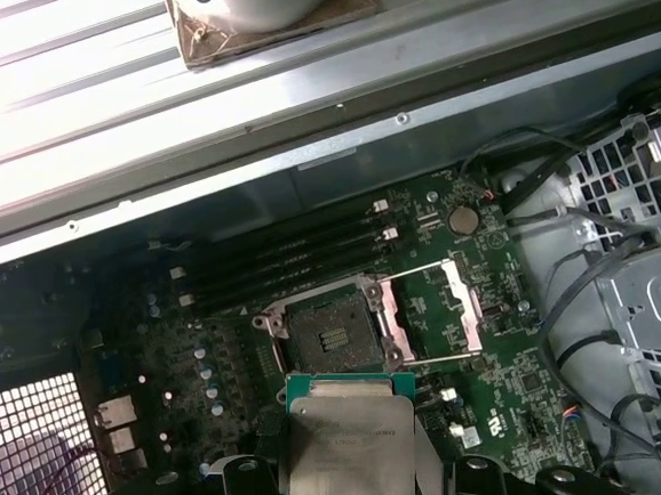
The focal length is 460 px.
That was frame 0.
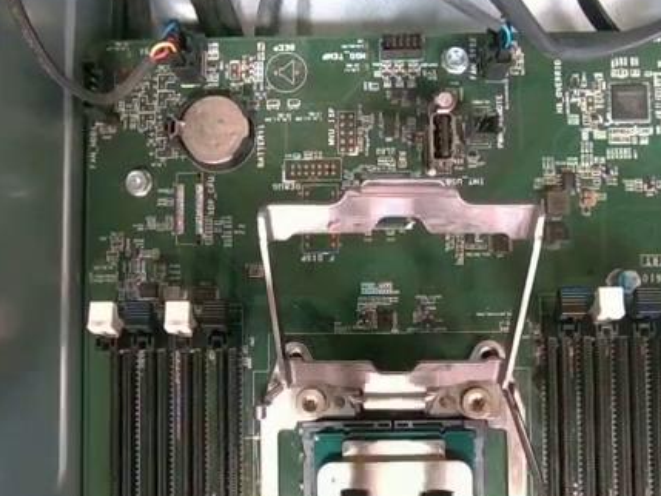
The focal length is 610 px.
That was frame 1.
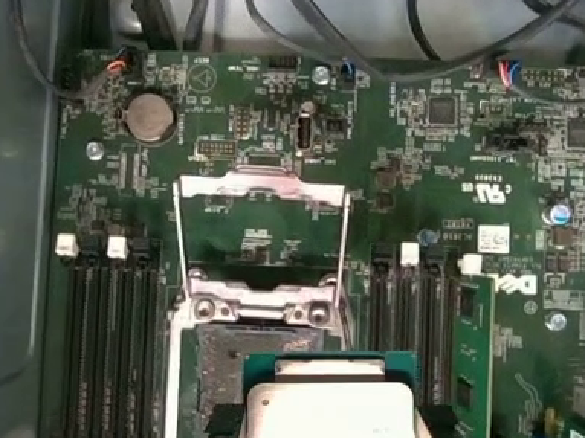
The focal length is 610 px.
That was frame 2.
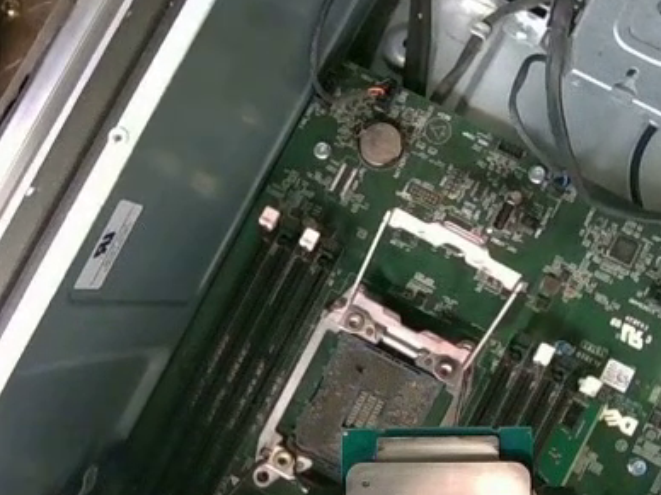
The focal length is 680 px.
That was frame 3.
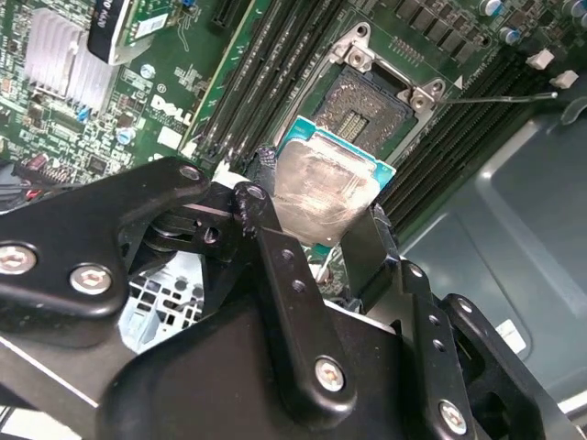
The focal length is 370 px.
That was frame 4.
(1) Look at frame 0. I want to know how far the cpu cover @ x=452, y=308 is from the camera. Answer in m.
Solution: 0.321 meters
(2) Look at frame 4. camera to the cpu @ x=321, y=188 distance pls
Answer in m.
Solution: 0.141 meters
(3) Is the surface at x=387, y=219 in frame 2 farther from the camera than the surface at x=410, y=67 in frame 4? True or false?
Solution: true
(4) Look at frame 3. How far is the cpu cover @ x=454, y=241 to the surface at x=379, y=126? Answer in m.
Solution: 0.063 meters
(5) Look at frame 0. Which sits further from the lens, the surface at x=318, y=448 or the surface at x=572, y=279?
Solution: the surface at x=572, y=279
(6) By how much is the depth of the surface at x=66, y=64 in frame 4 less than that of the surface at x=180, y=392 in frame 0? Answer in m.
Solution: 0.115 meters
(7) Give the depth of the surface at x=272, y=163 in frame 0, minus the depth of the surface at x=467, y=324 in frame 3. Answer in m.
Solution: -0.127 meters
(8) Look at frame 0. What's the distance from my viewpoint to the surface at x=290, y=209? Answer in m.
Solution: 0.310 meters
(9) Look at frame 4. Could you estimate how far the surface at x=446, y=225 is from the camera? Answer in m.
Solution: 0.251 meters
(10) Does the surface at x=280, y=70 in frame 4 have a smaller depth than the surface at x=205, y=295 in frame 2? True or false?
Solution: true
